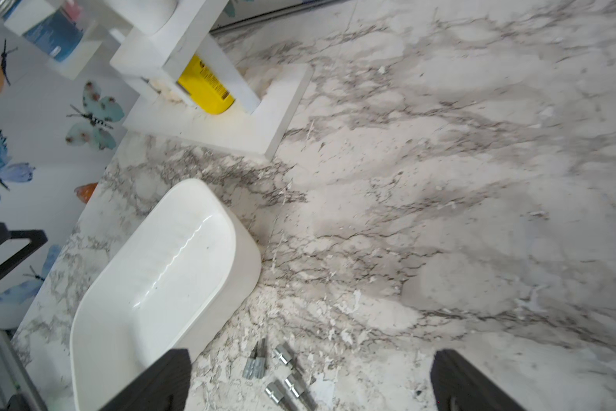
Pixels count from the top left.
**Question:** Tool frame: the yellow container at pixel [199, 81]'s up/down offset from the tool axis? [centimetres] Roughly is fine.
**Answer:** 8 centimeters up

**Question:** In which lateral direction, left or right, does the yellow container sit relative to the gripper?
**Answer:** Left

**Question:** Approach-axis distance from fingertips to the yellow container, please. [centimetres] Roughly is fine.
**Answer:** 35 centimeters

